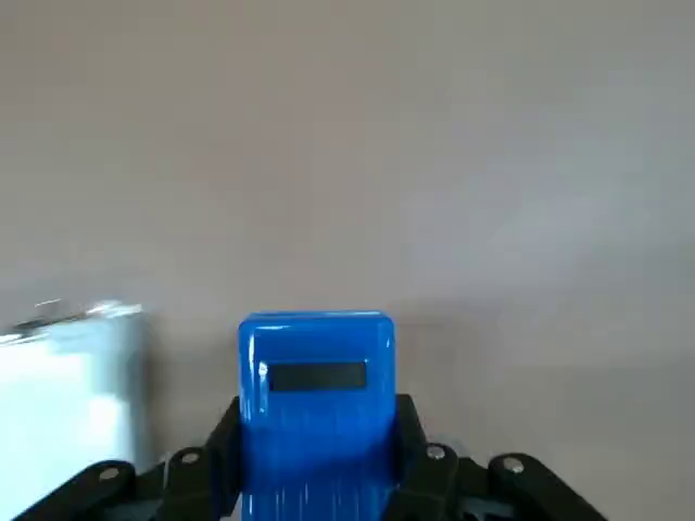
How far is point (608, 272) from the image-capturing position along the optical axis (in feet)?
0.714

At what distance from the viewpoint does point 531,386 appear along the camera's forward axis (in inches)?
8.57

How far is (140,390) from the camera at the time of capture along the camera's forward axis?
9.15 inches

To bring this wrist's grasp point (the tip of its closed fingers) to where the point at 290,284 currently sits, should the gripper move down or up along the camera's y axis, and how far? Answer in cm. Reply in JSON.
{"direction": "up", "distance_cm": 4.2}

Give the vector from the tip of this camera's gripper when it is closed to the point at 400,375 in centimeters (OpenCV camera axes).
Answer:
(3.6, 0.6, 7.0)

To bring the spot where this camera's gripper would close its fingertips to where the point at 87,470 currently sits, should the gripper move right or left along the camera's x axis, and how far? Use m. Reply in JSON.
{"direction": "left", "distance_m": 0.054}

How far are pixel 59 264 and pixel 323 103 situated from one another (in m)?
0.186

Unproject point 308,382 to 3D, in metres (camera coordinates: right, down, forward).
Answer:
(-0.012, 0.037, 0.131)

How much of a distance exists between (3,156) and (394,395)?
0.941ft

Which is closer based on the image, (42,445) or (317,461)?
(317,461)

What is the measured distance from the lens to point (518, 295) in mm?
222

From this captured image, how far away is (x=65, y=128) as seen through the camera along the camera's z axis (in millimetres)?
260

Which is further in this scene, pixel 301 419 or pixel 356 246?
pixel 356 246

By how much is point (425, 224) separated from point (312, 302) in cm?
7.6

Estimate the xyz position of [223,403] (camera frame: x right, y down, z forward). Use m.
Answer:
(-0.071, 0.079, 0.235)

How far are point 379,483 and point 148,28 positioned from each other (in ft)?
0.930

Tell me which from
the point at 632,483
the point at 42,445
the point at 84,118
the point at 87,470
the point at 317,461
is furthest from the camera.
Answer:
the point at 84,118

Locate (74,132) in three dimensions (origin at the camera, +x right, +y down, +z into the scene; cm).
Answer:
(-17.1, -8.1, 25.9)

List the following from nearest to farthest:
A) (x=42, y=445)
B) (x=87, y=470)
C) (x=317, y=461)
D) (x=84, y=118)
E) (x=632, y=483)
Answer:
1. (x=87, y=470)
2. (x=317, y=461)
3. (x=632, y=483)
4. (x=42, y=445)
5. (x=84, y=118)

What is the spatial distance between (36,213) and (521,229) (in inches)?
11.34

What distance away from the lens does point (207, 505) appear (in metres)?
0.085

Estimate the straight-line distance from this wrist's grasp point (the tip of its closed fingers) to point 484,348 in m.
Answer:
0.104

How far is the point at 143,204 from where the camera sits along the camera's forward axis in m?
0.250

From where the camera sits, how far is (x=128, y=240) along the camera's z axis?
0.818 feet

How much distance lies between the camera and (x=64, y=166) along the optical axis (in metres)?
0.258

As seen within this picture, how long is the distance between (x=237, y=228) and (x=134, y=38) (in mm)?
139

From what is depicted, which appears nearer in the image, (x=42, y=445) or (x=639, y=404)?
(x=639, y=404)
